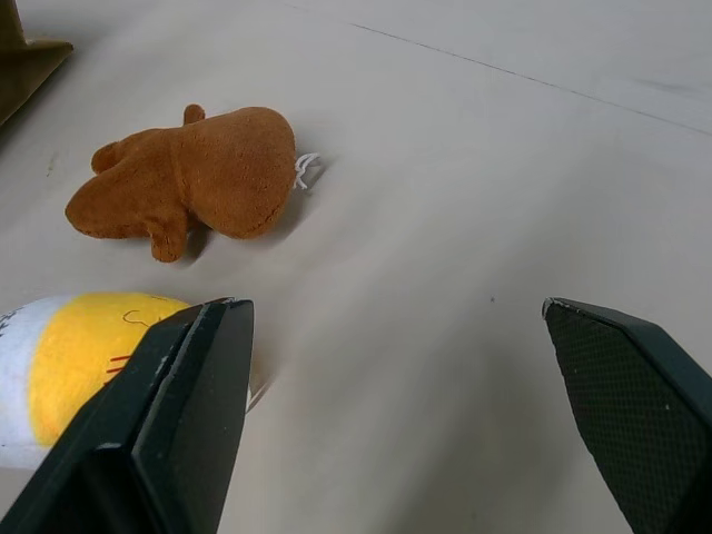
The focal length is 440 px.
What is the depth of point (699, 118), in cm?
23.5
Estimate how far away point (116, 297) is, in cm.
15.7
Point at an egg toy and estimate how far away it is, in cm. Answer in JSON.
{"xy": [66, 367], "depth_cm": 13.5}
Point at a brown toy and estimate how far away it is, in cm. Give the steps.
Pixel: (190, 174)
Opposite edges: (67, 216), (295, 150)
Apparent span = sqrt((295 - 67)**2 + (216 - 150)**2) = 237 px
True span ~ 10.6 cm
Depth = focal length * true span / apparent span = 440 * 10.6 / 237 = 19.7 cm
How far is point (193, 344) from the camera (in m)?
0.070
